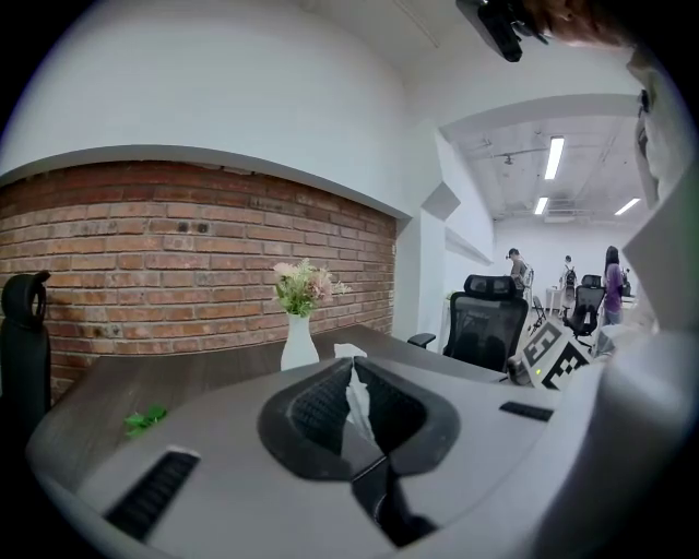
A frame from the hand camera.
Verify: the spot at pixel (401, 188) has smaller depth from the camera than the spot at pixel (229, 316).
no
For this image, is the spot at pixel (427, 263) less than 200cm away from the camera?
yes
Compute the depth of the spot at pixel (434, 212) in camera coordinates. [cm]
~105.3cm
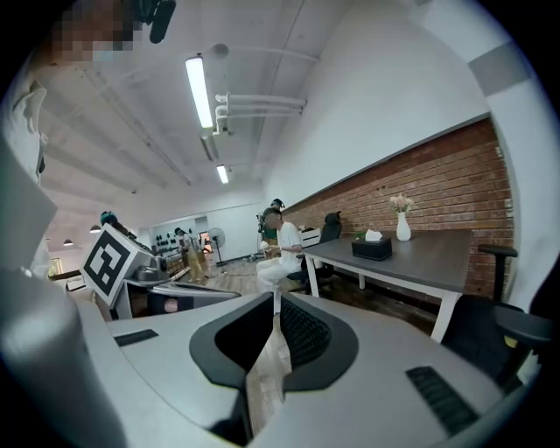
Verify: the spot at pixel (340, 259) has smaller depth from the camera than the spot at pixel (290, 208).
yes
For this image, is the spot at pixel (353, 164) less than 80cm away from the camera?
no
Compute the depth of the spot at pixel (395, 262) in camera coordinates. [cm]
~50.6cm
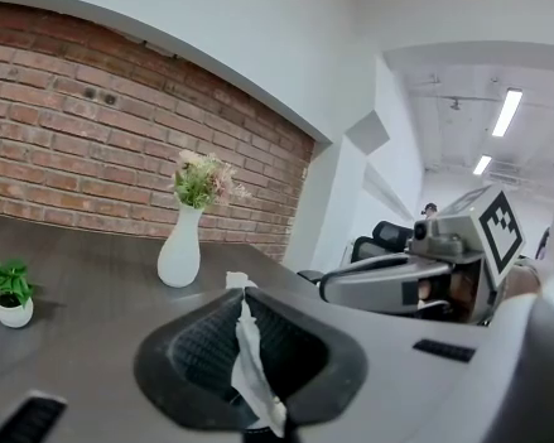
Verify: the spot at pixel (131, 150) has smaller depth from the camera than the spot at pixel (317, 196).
yes
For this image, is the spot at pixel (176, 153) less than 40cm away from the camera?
no
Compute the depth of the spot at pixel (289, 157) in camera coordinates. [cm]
~103.3cm
